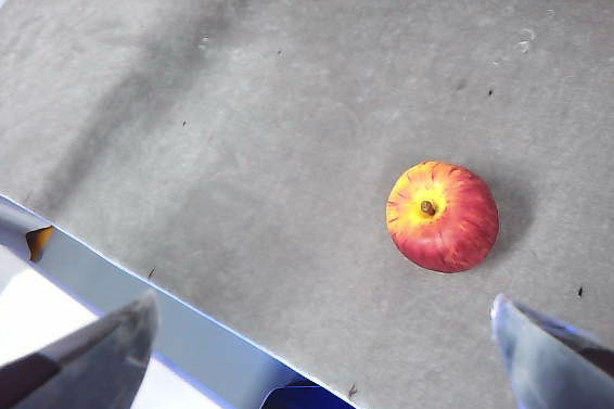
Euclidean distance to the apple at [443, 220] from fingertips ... 18.0 centimeters.
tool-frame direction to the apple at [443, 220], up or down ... Down.
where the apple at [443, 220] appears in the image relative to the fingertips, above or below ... Above.
